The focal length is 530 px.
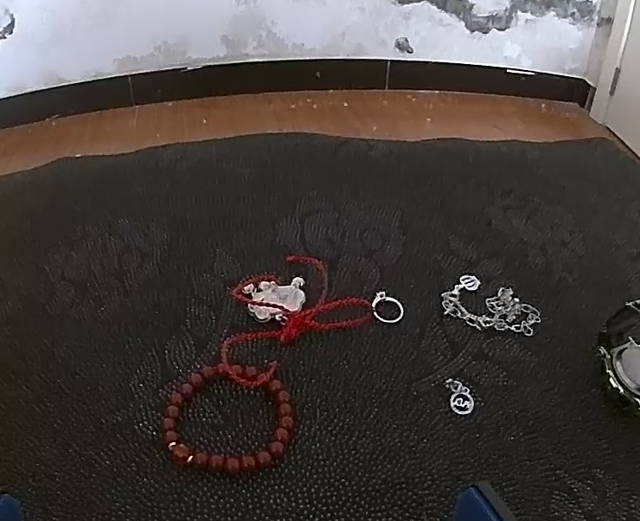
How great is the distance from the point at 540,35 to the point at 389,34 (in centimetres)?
56.4

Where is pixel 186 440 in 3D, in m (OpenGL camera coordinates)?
(-0.064, -0.088, -0.242)

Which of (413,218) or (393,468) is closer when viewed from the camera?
(393,468)

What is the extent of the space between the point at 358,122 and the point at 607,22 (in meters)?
1.055

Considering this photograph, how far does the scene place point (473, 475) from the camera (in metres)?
0.239

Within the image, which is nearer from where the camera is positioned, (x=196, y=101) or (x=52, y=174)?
(x=52, y=174)

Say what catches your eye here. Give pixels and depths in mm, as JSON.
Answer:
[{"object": "pale silver-coloured pendant", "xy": [275, 298], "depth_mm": 310}]

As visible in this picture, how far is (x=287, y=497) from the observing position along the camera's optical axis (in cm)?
22.5

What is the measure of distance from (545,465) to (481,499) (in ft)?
0.588

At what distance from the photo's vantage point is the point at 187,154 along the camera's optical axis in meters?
0.441

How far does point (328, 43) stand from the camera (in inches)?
60.50

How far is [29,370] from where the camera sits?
26.2cm

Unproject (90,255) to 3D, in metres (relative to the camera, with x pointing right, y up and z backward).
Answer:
(-0.155, 0.006, -0.337)

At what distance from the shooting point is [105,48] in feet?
4.532

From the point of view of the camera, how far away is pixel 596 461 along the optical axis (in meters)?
0.248

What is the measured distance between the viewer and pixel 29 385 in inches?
10.04

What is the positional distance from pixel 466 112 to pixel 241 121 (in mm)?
702

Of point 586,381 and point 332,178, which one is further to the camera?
point 332,178
